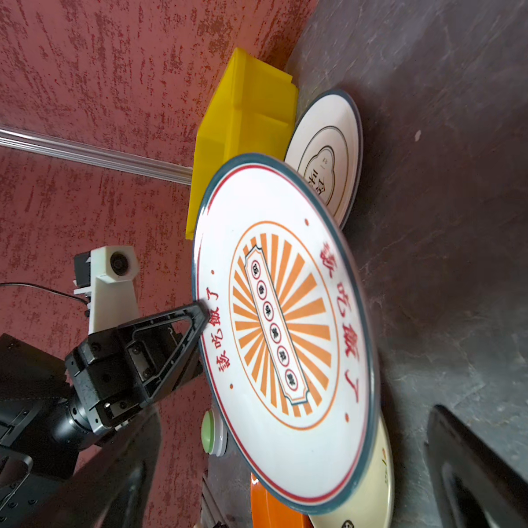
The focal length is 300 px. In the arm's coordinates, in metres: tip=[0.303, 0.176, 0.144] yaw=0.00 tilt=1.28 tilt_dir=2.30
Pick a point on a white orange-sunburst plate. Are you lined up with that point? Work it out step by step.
White orange-sunburst plate: at (284, 329)
Spot straight below the gripper: (367, 418)
Error right in the picture ≈ -0.059 m
Error up in the picture ≈ 0.035 m
Picture right, in the arm's axes = (cos(yaw), sin(yaw)) = (cos(0.00), sin(0.00)) = (1.000, 0.000)
Picture up, in the arm's axes = (-sin(yaw), cos(yaw)) = (0.000, 1.000)
Move = error right · picture right + error up · picture up = -0.059 · (1.000, 0.000) + 0.035 · (0.000, 1.000) = (-0.059, 0.035) m
Goal = tip + move = (0.303, 0.176) + (-0.059, 0.035) = (0.244, 0.211) m
Distance to move = √((-0.059)² + 0.035²) = 0.069 m
Lined up (within 0.02 m)? 0.069 ≥ 0.02, so no
